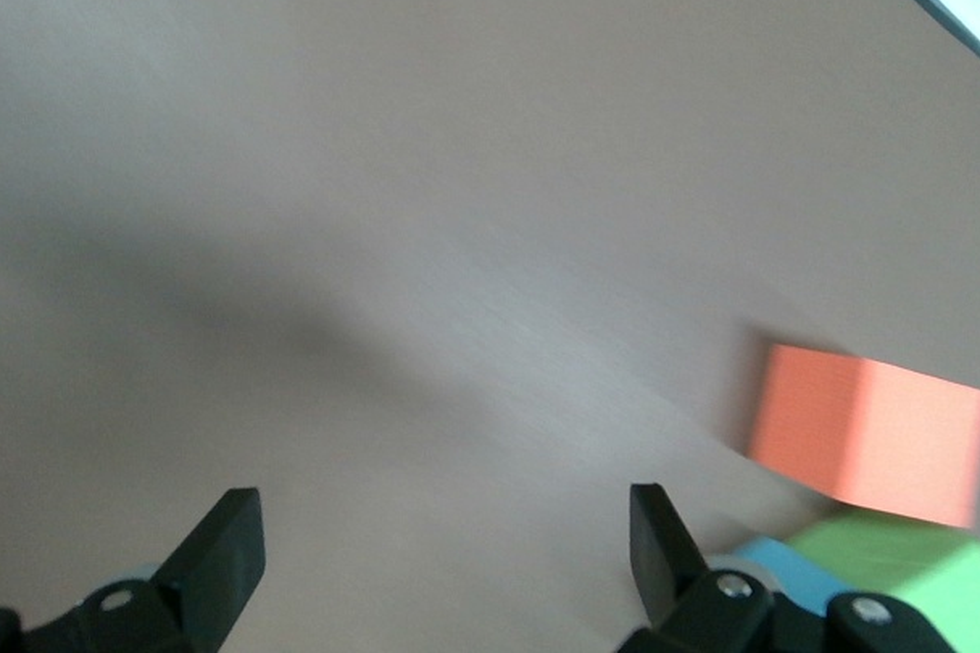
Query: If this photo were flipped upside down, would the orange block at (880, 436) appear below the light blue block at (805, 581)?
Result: yes
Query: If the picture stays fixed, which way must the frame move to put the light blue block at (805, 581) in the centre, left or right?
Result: right
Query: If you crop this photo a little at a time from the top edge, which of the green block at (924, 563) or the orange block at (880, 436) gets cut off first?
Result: the orange block
